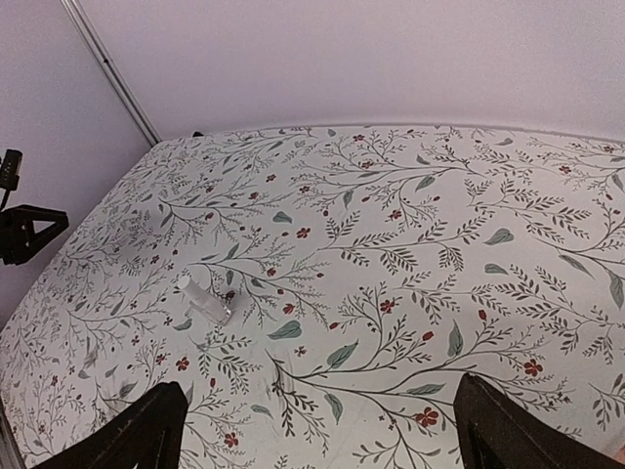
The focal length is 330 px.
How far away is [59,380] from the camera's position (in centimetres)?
34.7

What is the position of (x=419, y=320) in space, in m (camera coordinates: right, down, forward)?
(0.090, 0.075, 0.267)

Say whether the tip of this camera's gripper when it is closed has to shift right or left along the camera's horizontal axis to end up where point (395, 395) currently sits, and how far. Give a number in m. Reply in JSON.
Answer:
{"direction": "right", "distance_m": 0.062}

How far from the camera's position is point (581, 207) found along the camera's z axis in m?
0.274

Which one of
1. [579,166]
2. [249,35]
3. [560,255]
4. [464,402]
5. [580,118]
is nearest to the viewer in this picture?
[464,402]

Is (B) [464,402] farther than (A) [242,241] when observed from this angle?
No

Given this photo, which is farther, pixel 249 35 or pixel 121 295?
pixel 249 35

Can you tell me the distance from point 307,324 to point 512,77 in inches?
16.08

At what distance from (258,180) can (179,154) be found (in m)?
0.312

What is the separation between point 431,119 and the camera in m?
0.475

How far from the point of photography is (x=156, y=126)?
0.824 meters

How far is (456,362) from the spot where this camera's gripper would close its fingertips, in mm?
184

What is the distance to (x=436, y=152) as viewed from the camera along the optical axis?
0.410 m

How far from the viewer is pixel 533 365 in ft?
0.667

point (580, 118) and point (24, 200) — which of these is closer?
point (580, 118)

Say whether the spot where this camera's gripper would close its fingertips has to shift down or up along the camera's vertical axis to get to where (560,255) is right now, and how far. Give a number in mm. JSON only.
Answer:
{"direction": "up", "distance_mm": 31}

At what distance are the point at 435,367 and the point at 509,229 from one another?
0.160 meters

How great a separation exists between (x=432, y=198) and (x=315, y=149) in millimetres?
217

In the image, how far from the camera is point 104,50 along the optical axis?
0.658 meters

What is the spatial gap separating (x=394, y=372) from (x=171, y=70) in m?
0.724

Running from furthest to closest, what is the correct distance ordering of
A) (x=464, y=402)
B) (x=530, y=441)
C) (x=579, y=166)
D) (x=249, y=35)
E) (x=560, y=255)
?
(x=249, y=35), (x=579, y=166), (x=560, y=255), (x=464, y=402), (x=530, y=441)

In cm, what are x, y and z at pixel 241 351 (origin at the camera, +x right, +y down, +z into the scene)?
(-7.0, 11.5, 30.4)

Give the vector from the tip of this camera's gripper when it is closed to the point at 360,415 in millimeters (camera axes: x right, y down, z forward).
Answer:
(35, 89, 135)

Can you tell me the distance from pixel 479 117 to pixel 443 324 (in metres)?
0.332

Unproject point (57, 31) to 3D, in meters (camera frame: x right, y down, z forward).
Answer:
(-0.644, -0.504, 0.553)

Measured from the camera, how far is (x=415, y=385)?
230mm

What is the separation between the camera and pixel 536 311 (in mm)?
231
